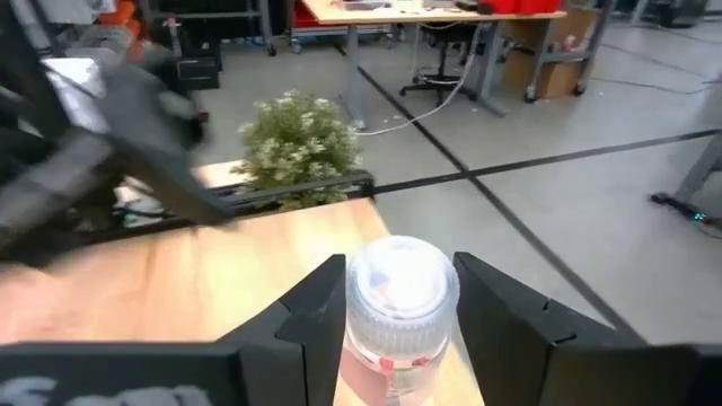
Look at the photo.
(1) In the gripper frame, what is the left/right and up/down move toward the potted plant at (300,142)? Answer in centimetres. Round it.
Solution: 9cm left, 3cm down
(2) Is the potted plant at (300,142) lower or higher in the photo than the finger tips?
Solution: higher
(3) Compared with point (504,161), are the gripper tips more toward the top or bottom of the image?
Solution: bottom
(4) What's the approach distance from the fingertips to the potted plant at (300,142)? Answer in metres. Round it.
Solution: 0.37m
